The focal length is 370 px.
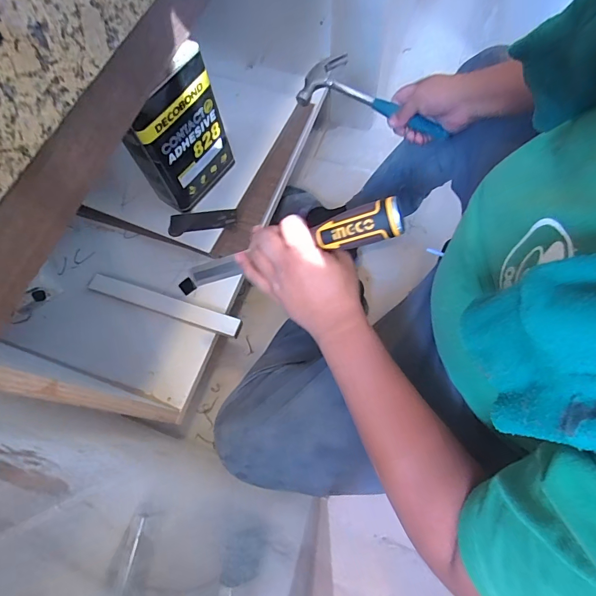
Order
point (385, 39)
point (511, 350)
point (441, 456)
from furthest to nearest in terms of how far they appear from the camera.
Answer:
point (385, 39), point (441, 456), point (511, 350)

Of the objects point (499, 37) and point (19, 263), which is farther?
point (499, 37)

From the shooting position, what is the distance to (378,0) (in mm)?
964

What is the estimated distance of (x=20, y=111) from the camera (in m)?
0.222

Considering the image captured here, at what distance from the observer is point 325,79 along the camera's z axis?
62.0 cm

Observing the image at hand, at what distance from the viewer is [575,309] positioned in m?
0.157

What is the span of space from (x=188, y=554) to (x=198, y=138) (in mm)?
767

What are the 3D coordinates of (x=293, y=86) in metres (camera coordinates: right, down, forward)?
(-0.012, -0.515, 0.910)

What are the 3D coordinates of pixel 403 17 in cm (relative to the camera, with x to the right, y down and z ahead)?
(30.3, -81.0, 107.9)

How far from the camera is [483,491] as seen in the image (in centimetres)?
28.2

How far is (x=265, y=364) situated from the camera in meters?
0.528

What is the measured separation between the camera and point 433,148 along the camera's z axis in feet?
2.172

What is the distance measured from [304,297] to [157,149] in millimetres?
408

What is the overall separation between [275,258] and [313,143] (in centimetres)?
77.2

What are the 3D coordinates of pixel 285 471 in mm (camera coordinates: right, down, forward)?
(-14, 196, 423)

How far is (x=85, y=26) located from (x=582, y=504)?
0.393 meters

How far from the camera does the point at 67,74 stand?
243mm

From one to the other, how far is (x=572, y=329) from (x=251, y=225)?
65.1cm

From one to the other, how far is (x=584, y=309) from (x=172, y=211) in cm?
72.5

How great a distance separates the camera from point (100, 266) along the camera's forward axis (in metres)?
0.761

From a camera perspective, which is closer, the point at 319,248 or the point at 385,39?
the point at 319,248

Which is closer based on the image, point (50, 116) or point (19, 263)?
point (50, 116)

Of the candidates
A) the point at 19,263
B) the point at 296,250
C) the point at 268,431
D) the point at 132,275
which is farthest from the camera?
the point at 132,275
